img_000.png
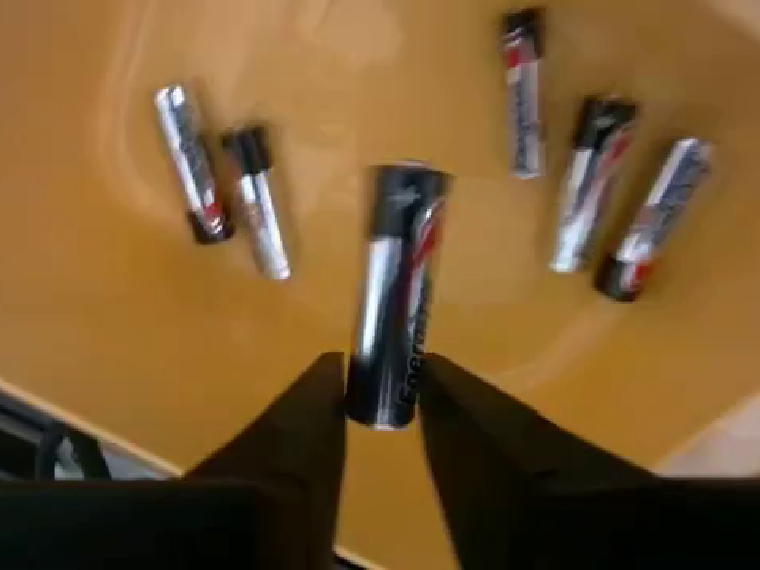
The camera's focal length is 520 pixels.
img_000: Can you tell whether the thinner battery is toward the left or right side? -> right
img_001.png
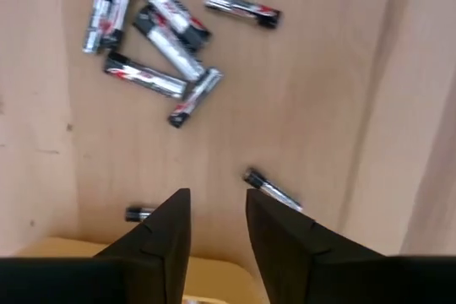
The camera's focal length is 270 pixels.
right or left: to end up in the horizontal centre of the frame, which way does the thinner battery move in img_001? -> right
